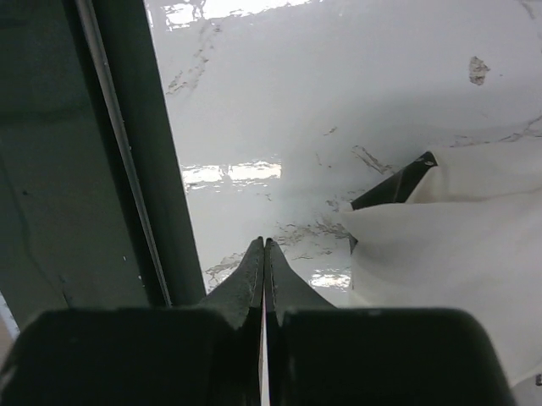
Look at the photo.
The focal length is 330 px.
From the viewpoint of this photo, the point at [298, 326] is 34 mm away.
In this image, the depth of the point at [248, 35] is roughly 144 mm.
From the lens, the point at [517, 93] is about 133 mm away.
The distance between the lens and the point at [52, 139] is 181 mm.
